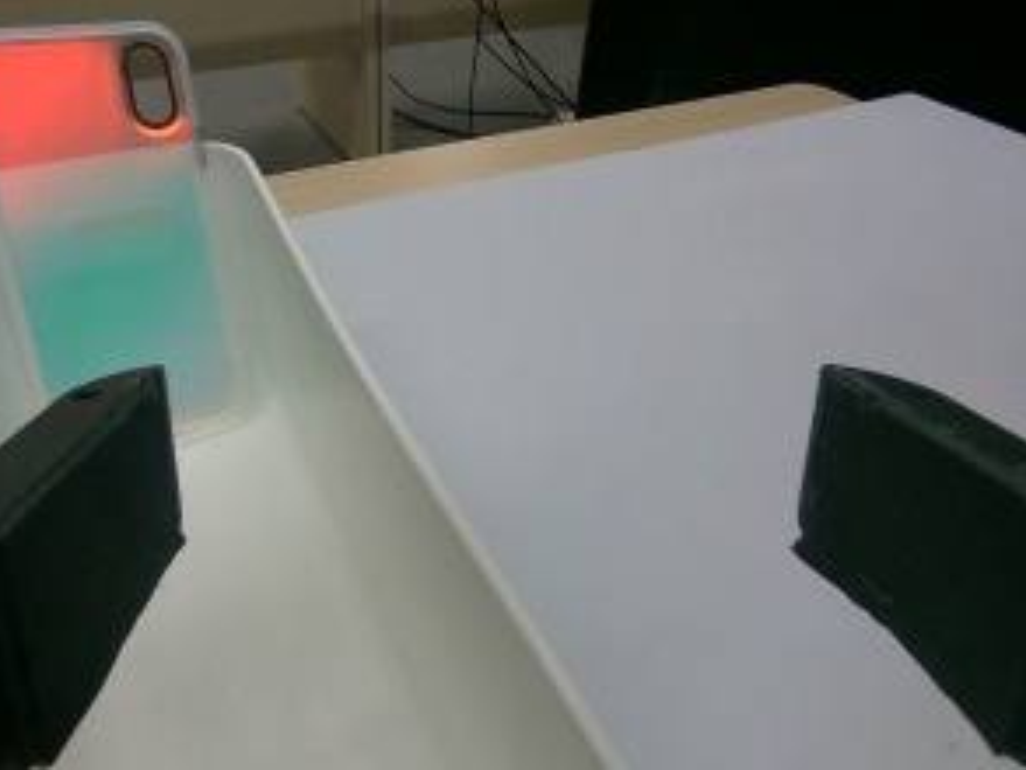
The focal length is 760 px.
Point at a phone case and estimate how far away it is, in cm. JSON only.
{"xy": [71, 92], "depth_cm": 25.6}
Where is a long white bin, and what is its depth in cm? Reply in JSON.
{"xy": [334, 645], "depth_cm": 22.9}
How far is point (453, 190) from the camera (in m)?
0.480
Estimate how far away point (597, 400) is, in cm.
33.1
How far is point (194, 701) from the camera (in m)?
0.214
